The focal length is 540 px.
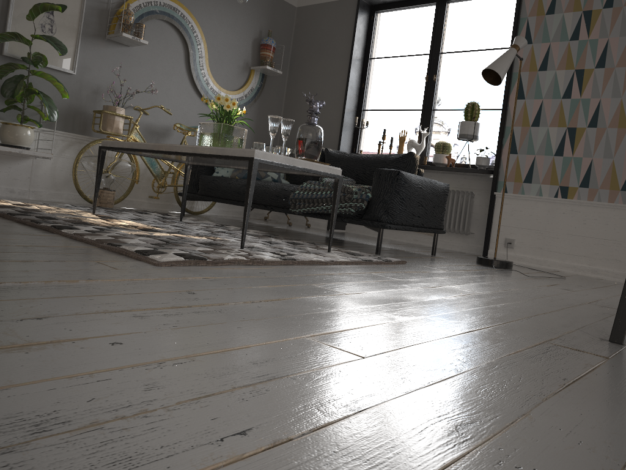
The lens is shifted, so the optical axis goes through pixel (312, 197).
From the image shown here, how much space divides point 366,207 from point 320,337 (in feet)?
8.72

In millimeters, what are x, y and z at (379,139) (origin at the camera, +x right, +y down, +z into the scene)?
(5223, -4575, 42594)

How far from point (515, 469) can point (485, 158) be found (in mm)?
4489

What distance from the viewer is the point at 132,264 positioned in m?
1.84

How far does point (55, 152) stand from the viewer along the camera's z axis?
4562mm

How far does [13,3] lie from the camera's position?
418 centimetres

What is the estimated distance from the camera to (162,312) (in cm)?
124

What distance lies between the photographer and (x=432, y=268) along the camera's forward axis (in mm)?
3154

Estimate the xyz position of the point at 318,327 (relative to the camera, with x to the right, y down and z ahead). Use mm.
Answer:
(14, 307, 1289)

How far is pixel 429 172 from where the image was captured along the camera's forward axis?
5.60 meters

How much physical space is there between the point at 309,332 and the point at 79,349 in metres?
0.50

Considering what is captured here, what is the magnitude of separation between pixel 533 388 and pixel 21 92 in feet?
14.4

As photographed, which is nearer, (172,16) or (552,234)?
(552,234)

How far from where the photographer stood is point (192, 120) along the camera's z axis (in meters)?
5.60

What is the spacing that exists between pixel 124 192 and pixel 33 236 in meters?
2.95

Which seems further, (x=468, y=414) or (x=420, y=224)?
(x=420, y=224)

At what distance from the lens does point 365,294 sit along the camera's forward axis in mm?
1904

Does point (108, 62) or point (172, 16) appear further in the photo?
point (172, 16)

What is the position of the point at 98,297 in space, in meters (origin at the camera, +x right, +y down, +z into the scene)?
(-0.51, 0.24, 1.29)

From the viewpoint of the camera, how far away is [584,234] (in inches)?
172

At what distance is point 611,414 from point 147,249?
64.2 inches

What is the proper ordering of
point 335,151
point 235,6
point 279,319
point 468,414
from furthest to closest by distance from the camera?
point 235,6 → point 335,151 → point 279,319 → point 468,414

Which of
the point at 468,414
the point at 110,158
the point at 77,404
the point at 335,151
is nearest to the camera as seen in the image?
the point at 77,404
